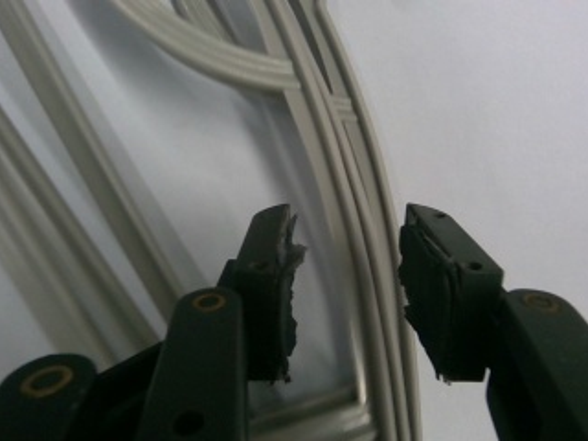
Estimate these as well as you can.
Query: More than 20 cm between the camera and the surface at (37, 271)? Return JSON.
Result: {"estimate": false}
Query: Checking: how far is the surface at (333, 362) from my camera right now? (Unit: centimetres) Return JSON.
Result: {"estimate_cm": 15.0}
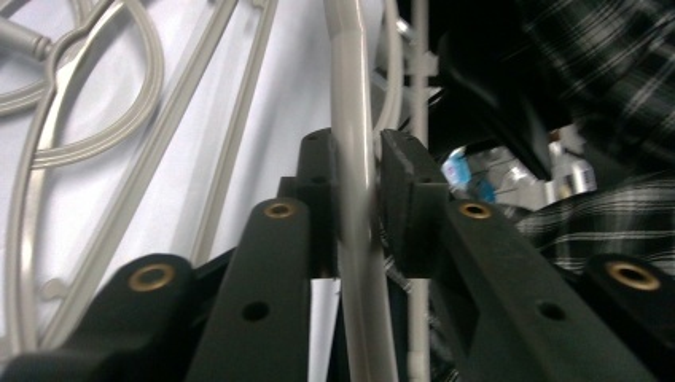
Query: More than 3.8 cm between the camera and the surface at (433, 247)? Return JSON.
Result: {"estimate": true}
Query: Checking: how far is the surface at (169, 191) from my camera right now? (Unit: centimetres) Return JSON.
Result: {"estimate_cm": 21.2}
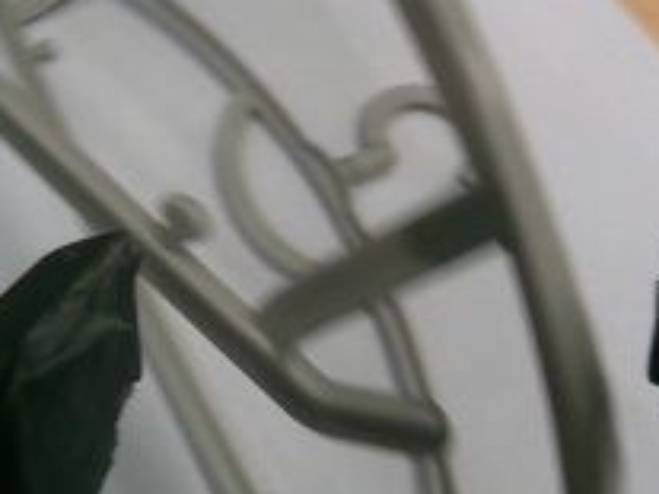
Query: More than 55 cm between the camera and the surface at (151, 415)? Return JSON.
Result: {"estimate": false}
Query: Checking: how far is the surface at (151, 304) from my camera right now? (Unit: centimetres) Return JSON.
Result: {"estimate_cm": 26.8}
